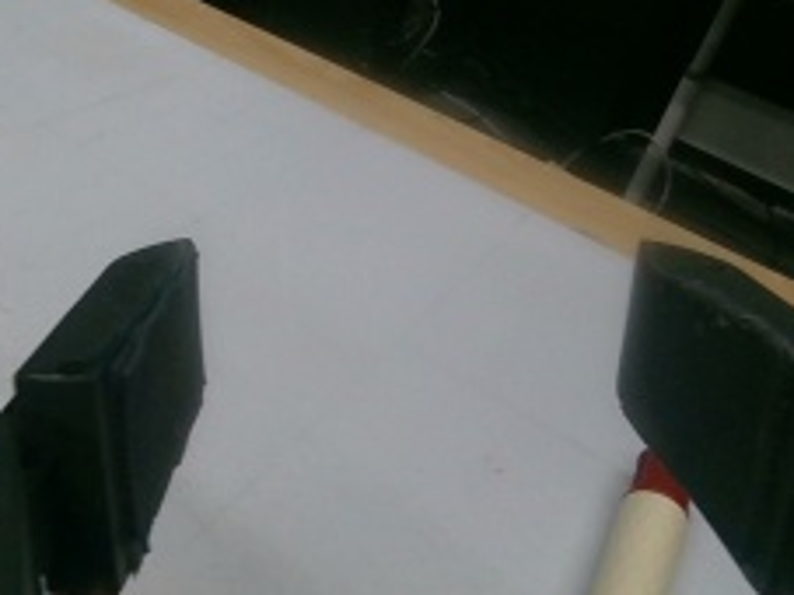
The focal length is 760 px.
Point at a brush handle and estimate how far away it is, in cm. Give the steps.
Location: (631, 579)
Endpoints: (595, 570), (669, 592)
Size in the image = √((669 − 595)² + (592 − 570)²) = 77 px
True size ≈ 2.5 cm
Distance = focal length × true size / size in the image = 760 × 2.5 / 77 = 24.7 cm
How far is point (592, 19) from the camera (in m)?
1.71
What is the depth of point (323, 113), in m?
0.49
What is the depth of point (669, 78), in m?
1.61
